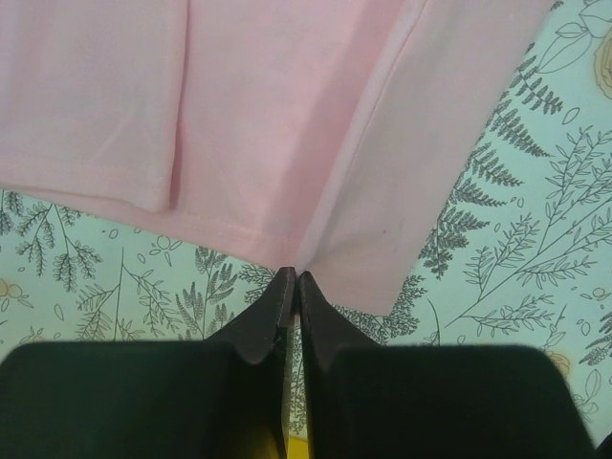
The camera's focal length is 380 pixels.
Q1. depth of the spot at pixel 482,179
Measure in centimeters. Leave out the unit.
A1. 19.2

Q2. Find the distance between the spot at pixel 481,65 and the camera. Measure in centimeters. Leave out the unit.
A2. 17.4

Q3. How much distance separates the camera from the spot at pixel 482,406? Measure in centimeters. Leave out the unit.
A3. 3.0

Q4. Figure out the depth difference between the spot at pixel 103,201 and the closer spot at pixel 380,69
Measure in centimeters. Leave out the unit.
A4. 3.4

